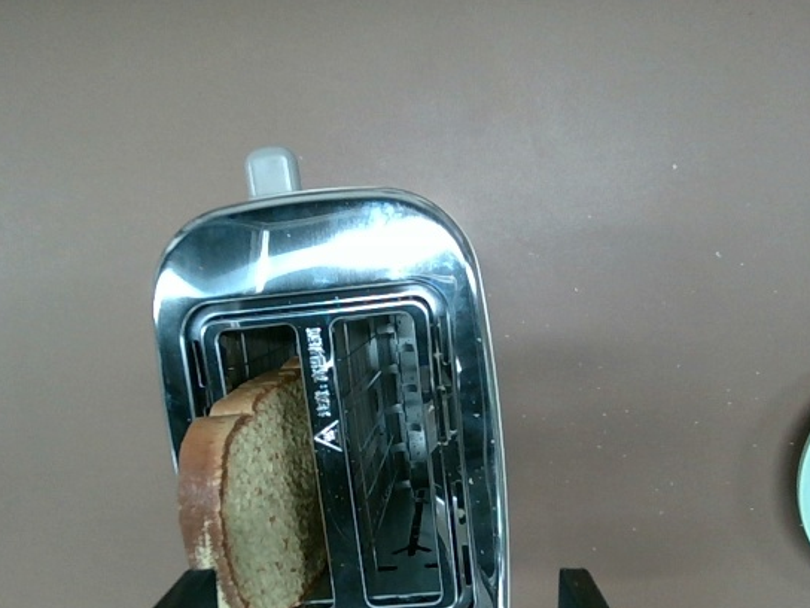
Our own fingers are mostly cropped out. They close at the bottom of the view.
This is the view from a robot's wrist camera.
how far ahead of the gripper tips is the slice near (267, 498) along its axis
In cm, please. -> ~9.0 centimeters
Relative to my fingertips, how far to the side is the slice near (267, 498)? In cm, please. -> 6.0 centimeters left
